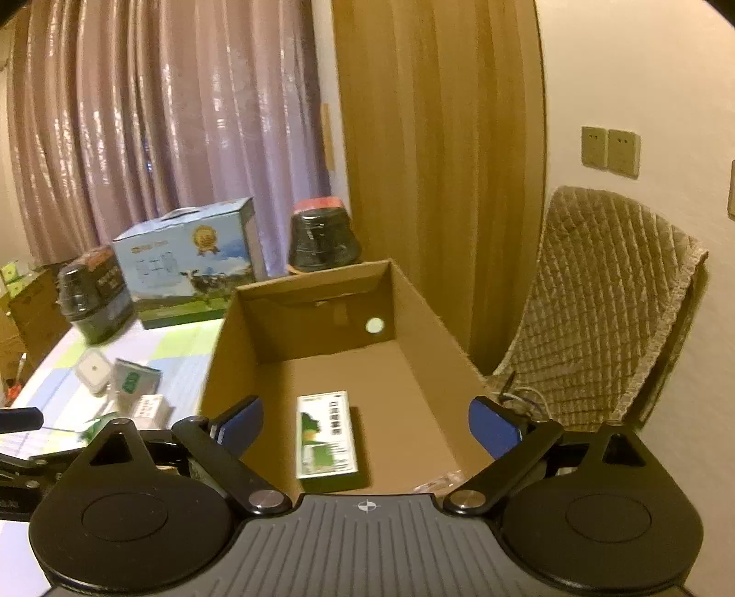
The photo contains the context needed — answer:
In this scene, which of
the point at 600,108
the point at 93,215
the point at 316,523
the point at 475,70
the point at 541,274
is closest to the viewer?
the point at 316,523

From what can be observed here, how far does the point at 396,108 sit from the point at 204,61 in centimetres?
114.1

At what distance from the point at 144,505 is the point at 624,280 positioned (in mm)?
676

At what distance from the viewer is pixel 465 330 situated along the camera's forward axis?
37.12 inches

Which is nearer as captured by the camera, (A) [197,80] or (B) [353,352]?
(B) [353,352]

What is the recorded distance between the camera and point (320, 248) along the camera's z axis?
535 millimetres

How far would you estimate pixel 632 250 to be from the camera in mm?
460

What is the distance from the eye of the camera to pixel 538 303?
76.6 cm

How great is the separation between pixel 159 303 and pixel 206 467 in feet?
2.108

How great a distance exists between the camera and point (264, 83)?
117.7cm

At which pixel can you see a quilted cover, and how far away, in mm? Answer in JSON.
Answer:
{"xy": [607, 303], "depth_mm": 538}

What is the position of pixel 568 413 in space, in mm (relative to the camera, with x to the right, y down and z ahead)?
(445, 213, 641)

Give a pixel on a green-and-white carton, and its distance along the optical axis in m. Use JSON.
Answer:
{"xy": [325, 434], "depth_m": 0.333}

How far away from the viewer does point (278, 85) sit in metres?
1.185

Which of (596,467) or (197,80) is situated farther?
(197,80)

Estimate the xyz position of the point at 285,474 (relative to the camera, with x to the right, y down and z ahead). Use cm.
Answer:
(-8.5, 16.7, 32.9)

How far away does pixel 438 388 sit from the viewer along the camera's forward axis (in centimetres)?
34.5

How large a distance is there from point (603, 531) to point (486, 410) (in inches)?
2.95

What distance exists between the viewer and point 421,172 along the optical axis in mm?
707
